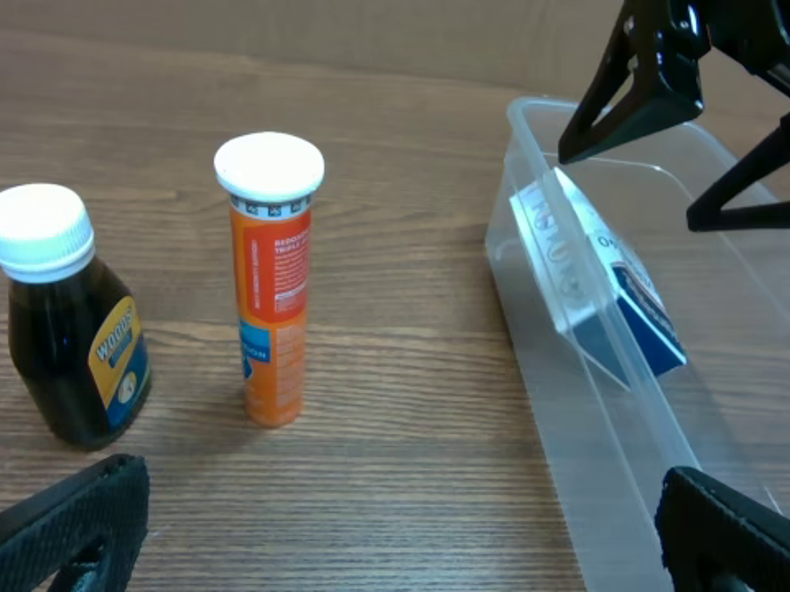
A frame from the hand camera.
From fingertips to the small cylinder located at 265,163, what's the distance?
A) 60 millimetres
B) 200 millimetres
C) 33 millimetres
D) 110 millimetres
Answer: D)
Is it a move to the right to line the TCP up with the bottle located at 76,336?
A) Yes
B) No
Answer: B)
Suppose you drive the end effector forward by 70 millimetres. Would you still come up short of the bottle located at 76,336?
A) No
B) Yes
Answer: B)
